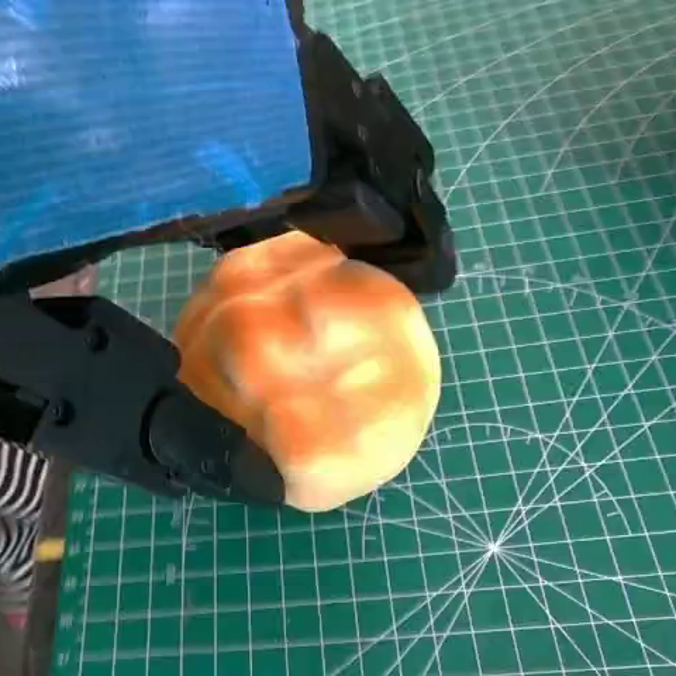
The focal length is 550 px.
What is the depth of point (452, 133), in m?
0.240
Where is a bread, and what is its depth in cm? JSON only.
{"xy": [306, 344], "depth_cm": 8.7}
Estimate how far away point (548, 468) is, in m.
0.168
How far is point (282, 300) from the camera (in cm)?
9.0
